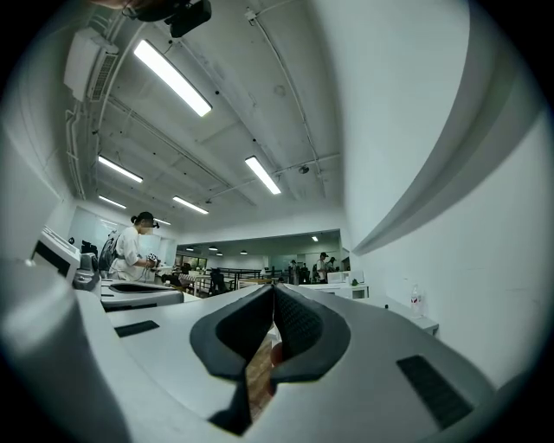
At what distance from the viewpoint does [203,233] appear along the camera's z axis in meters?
5.397

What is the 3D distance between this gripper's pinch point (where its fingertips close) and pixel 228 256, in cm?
597.0

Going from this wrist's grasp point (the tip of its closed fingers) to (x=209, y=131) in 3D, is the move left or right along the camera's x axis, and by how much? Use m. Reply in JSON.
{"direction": "left", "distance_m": 1.213}

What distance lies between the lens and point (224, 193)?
13.496ft

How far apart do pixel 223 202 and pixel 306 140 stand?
3.654 m

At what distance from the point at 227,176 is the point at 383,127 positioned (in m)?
3.321

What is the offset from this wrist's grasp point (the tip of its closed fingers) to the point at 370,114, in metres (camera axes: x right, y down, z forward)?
(0.631, -0.741, 0.509)

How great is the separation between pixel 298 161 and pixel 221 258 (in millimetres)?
5094

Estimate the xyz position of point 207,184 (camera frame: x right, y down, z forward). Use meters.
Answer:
(-2.121, -1.061, 3.753)

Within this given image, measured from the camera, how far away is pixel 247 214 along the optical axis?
4.681 meters

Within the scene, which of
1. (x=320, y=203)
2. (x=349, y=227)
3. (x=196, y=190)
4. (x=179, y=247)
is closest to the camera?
(x=349, y=227)

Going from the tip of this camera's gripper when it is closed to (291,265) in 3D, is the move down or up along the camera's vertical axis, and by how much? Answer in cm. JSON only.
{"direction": "down", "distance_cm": 185.2}

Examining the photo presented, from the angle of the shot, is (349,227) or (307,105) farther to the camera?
(349,227)

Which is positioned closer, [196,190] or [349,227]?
[349,227]

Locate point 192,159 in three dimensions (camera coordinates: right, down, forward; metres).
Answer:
(-1.856, -1.326, 2.511)

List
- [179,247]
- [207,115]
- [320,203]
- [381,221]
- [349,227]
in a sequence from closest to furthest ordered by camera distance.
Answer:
[381,221] < [207,115] < [349,227] < [320,203] < [179,247]

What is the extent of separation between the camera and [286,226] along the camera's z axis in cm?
388.1

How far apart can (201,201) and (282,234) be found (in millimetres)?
3315

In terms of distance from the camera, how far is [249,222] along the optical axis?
450.1 centimetres

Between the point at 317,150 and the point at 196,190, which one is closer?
the point at 317,150

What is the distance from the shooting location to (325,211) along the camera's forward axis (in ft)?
11.490

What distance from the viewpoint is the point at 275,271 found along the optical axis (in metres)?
5.188

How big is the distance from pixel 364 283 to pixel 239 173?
3.700m

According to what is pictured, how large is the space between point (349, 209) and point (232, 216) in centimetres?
404.0

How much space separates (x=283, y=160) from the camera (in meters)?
2.624

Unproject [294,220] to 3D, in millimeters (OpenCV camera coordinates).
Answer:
(567, 43, 3831)

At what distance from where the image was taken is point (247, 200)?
13.907ft
